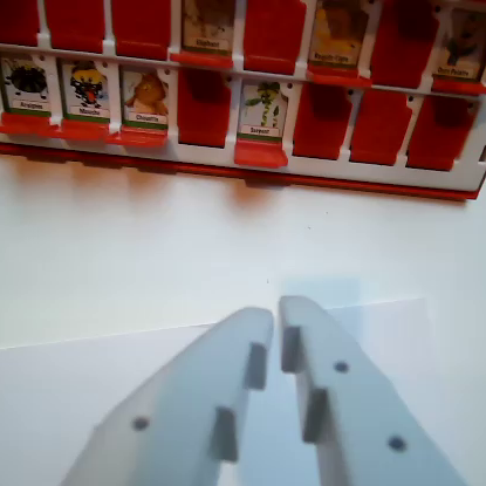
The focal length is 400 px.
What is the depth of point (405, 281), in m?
0.230
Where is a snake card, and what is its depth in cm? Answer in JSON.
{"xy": [262, 110], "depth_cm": 21.9}
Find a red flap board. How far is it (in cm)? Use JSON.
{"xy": [206, 168], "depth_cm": 23.4}
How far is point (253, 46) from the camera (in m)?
0.198
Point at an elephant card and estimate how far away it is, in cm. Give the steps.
Pixel: (210, 24)
Endpoints: (183, 29), (233, 29)
Size in pixels = 233 - 183 = 50 px
Real size ≈ 2.4 cm
Distance = focal length · real size / size in pixels = 400 · 2.4 / 50 = 19.2 cm
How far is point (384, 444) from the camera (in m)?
0.061
